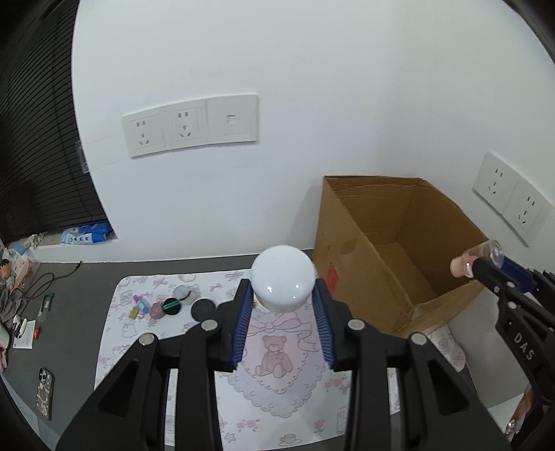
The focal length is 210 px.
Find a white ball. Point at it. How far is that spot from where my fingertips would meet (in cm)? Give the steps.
Where the fingertips would meet: at (282, 285), depth ≈ 13.1 cm
White ball: at (282, 273), depth ≈ 10.7 cm
Forward = object depth − fingertip depth = 10.7 − 13.1 = -2.4 cm
Right of the fingertips ≈ 0.0 cm
Down from the fingertips ≈ -1.2 cm
Distance = √(forward² + right² + down²) = √((-2.4)² + 0.0² + (-1.2)²) = 2.7 cm
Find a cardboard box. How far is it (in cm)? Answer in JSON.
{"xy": [390, 237], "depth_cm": 54.9}
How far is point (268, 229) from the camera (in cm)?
49.9
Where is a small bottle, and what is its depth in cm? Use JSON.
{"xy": [141, 303], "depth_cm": 38.3}
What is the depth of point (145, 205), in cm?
39.9
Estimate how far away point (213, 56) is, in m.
0.247
